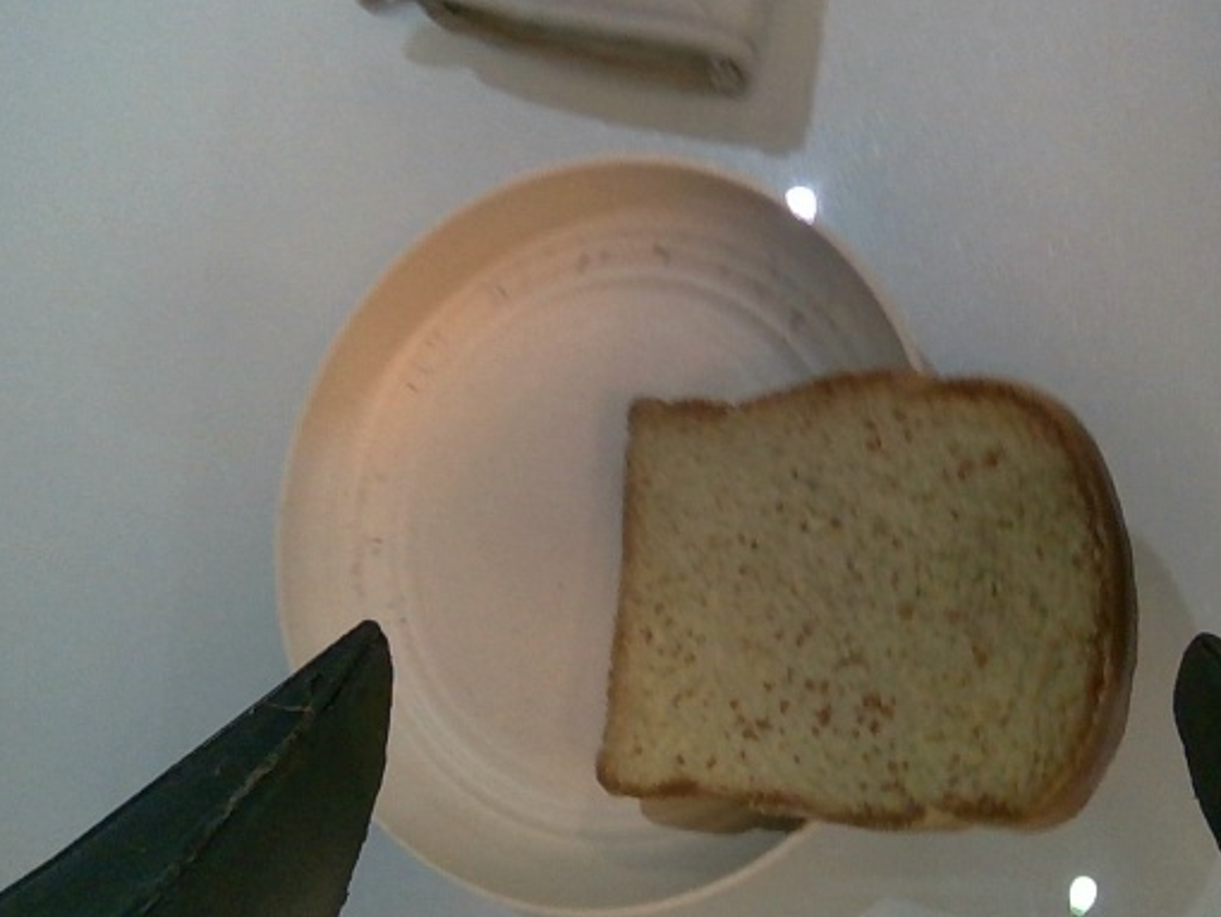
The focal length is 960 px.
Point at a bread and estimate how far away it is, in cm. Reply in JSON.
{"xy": [877, 623], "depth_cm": 22.5}
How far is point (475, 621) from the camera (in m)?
0.314
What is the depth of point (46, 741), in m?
0.386
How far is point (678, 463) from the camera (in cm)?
27.2
